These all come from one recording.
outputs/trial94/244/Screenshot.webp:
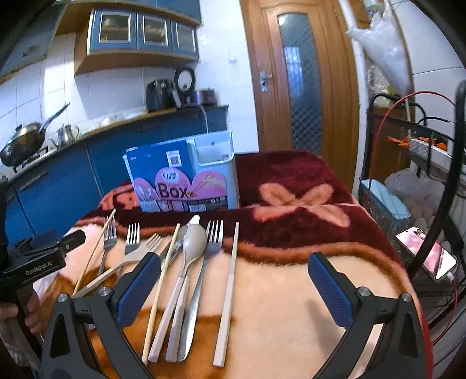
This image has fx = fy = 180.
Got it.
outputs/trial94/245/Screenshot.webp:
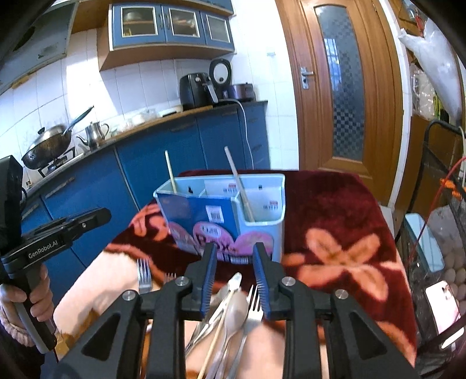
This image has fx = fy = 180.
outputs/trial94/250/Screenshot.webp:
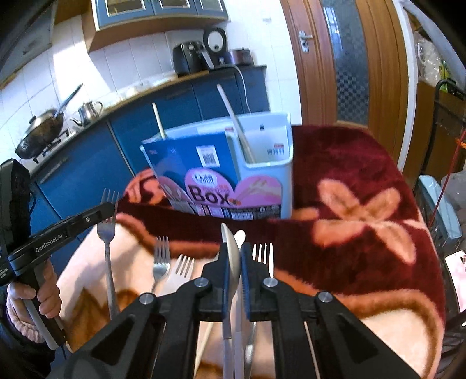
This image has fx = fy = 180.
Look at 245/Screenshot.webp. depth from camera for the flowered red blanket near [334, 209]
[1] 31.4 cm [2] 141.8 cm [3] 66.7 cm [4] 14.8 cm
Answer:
[1] 31.4 cm
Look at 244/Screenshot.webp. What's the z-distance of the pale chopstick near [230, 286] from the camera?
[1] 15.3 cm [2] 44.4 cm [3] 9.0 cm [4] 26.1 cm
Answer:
[1] 15.3 cm
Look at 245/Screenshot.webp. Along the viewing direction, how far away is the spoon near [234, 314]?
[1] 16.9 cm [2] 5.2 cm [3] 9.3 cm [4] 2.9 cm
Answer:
[1] 16.9 cm
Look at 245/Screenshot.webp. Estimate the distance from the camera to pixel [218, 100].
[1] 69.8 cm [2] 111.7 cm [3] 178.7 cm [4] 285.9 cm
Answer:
[2] 111.7 cm
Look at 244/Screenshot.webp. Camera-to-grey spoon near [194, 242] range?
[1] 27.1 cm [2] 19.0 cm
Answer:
[2] 19.0 cm
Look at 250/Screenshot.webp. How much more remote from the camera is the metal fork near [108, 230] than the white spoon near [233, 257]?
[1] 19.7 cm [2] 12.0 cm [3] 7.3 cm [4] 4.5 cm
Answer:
[3] 7.3 cm
